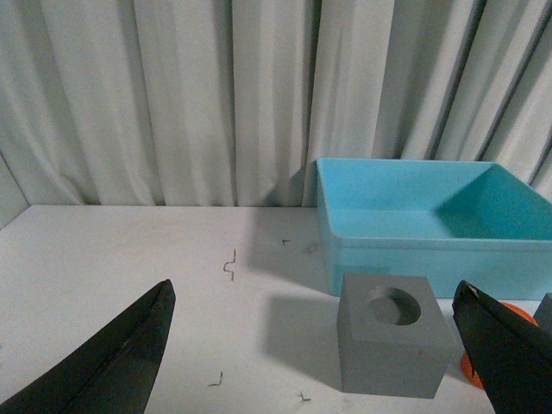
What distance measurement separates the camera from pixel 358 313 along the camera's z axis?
0.324 meters

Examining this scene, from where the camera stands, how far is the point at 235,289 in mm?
466

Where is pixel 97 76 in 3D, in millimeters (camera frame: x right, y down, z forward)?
(-259, -198, 498)

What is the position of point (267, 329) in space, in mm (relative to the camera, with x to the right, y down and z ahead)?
(-9, 139, 410)

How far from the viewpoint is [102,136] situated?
1.815 ft

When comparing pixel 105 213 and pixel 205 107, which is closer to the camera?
pixel 205 107

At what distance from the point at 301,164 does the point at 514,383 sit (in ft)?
1.757

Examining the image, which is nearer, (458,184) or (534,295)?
(534,295)

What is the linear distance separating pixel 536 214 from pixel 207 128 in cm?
50.6

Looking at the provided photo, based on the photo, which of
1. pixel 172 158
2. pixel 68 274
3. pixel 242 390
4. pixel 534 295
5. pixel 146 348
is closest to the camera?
pixel 146 348

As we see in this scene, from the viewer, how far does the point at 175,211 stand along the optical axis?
63.2 centimetres

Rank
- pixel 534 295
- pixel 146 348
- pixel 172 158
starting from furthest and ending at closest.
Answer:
pixel 172 158 → pixel 534 295 → pixel 146 348

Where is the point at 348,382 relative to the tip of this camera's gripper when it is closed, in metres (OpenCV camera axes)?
(0.063, 0.146, 0.234)

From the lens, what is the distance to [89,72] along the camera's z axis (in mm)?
493

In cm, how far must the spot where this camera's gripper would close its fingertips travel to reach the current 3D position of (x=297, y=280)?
38.8

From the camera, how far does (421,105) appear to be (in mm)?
547

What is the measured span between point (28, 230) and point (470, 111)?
0.756 metres

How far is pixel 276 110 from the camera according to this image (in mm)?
543

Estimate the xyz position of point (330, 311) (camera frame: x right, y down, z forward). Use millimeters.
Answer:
(69, 125, 433)

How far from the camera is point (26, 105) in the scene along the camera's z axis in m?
0.532

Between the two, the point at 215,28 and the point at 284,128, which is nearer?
the point at 215,28

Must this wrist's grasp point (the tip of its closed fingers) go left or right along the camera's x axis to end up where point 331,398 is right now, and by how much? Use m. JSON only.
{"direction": "right", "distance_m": 0.046}

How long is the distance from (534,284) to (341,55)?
1.293 ft

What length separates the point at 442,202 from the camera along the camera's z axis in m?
0.628

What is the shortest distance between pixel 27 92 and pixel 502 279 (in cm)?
72.3

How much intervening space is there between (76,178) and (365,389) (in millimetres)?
581

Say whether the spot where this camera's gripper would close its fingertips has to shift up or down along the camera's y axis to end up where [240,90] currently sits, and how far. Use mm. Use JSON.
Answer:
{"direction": "up", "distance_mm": 203}
